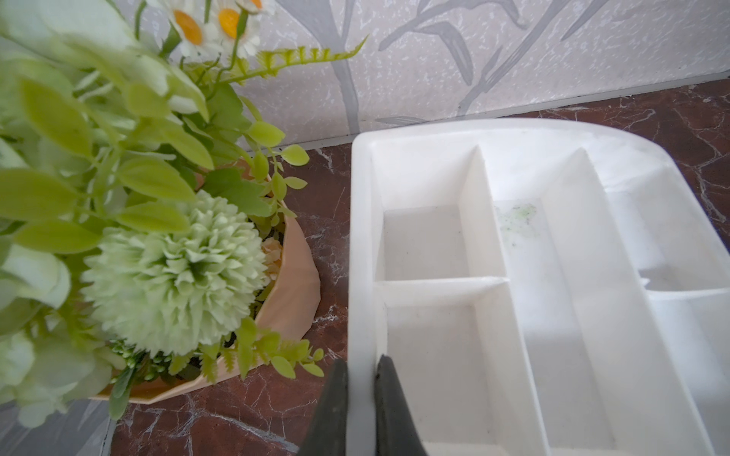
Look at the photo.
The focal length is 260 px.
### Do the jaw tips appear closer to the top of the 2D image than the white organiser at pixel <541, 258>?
No.

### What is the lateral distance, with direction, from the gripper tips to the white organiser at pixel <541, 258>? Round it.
Relative to the jaws, the side-to-side position of the white organiser at pixel <541, 258> is 10cm to the right.

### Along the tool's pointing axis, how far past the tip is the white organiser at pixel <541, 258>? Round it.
In the gripper's forward direction, the gap from the tips to the white organiser at pixel <541, 258> measures 6cm.

